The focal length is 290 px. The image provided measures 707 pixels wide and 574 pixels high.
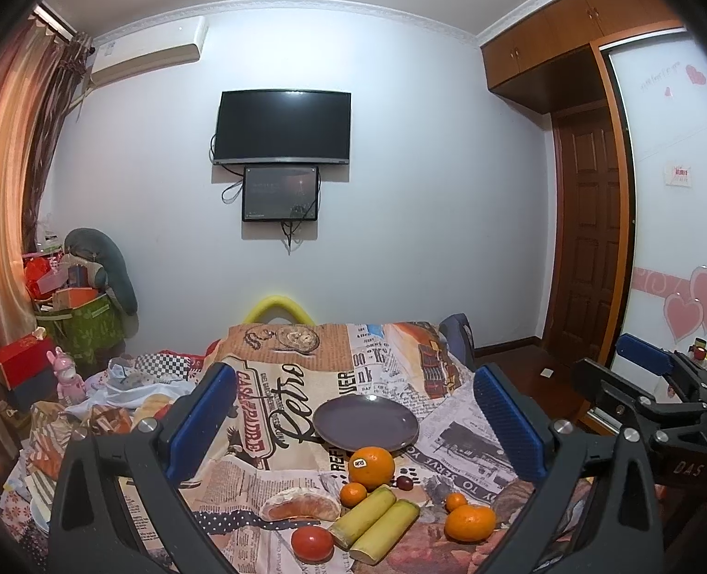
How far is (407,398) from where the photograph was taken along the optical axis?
580mm

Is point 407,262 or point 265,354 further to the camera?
point 407,262

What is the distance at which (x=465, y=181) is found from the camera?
1662 millimetres

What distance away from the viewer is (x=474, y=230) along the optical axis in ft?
5.746

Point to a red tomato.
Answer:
[312,543]

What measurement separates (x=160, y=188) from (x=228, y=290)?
717 millimetres

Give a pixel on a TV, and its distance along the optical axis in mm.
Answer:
(284, 126), 1285 mm

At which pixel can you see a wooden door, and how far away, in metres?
(587,226), 1.536 metres

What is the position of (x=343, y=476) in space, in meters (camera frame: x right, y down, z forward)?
(-0.016, 0.289, 0.363)

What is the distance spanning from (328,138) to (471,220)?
1046 mm

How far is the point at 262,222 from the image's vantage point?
4.716ft

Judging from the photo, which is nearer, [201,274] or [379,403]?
[379,403]

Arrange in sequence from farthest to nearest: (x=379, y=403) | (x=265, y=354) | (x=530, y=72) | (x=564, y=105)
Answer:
1. (x=564, y=105)
2. (x=530, y=72)
3. (x=265, y=354)
4. (x=379, y=403)

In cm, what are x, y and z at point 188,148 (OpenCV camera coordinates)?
(-91.5, -76.2, 124.1)

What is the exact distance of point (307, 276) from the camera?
1.558 m

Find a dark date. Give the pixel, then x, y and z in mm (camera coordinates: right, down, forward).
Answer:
(405, 483), at (74, 282, 333)

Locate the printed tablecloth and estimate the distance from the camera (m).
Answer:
[281,383], 0.611 m

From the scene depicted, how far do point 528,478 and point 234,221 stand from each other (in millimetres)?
1561

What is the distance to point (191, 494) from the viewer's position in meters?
0.289

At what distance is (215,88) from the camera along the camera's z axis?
1190 mm

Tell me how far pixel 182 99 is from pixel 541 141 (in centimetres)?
262.5

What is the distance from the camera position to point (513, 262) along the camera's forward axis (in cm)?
189.4

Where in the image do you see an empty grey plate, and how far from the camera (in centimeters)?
[366,422], 50.4 centimeters
